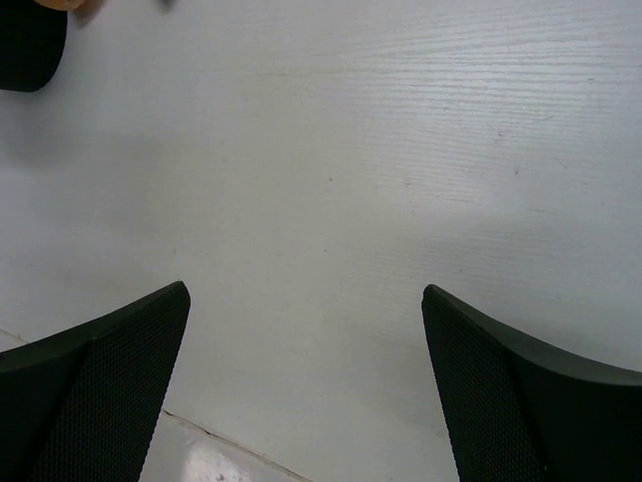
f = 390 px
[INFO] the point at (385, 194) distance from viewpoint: 12.4 inches
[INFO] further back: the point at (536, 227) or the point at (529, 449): the point at (536, 227)
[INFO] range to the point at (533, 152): 10.4 inches
